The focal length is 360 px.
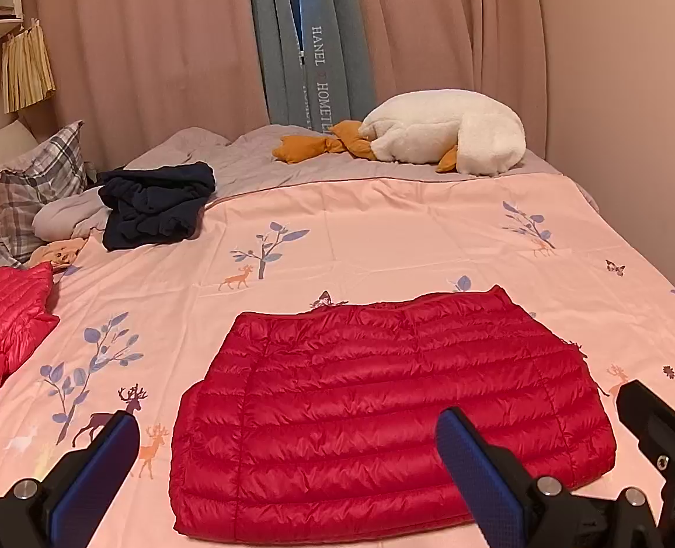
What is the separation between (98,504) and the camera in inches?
2.46

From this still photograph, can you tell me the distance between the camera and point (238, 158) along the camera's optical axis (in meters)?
1.17

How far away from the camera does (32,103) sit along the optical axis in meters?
1.03

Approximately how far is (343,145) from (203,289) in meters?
0.74

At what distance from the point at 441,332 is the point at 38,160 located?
53.59 inches

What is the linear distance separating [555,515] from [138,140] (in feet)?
5.77

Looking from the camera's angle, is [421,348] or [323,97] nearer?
[421,348]

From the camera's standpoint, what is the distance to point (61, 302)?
0.61 metres

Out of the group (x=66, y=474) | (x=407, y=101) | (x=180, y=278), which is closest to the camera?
(x=66, y=474)

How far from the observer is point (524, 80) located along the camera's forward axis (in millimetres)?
1329

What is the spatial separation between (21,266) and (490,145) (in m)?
1.35

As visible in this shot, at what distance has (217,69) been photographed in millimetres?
1291

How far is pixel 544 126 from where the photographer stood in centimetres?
144.1

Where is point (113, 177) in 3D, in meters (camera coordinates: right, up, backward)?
(-0.555, 0.263, -0.765)

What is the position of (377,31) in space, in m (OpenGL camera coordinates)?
(0.198, 1.003, -1.237)

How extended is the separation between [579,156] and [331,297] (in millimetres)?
1428

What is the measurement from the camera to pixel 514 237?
2.305ft

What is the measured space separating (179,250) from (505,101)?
1502 mm

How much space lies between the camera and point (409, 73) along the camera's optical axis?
4.419 feet

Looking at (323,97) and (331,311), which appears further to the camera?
(323,97)

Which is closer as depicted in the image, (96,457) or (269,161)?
(96,457)

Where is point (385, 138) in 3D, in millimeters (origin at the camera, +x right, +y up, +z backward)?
(141, 380, -953)

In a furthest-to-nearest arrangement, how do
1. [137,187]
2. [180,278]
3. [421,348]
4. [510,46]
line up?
[510,46], [137,187], [180,278], [421,348]
